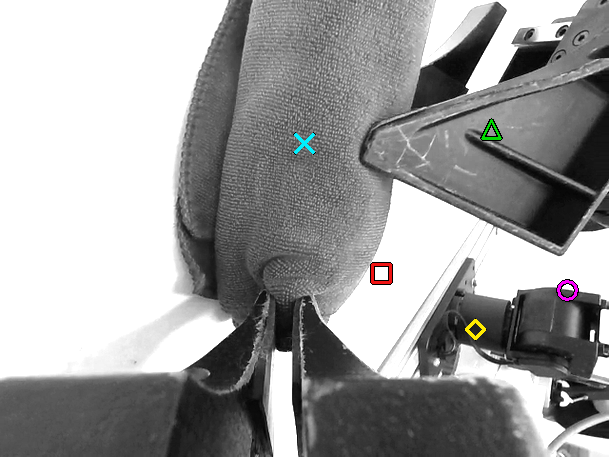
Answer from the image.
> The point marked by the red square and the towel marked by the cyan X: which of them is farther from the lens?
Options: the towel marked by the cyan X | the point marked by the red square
the point marked by the red square
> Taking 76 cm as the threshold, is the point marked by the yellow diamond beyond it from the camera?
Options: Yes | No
No
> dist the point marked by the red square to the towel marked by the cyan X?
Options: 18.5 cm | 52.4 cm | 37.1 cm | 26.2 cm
18.5 cm
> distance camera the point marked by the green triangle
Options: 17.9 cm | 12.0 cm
12.0 cm
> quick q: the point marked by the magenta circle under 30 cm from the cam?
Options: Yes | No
No
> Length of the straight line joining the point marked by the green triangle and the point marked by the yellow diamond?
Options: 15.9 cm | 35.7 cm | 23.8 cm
35.7 cm
